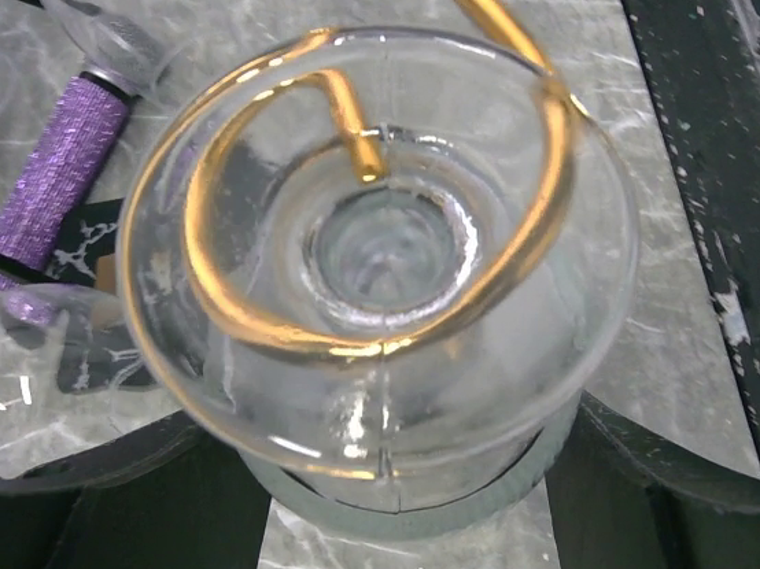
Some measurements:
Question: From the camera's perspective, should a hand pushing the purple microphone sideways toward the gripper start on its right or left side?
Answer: left

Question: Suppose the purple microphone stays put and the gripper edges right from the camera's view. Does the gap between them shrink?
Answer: no

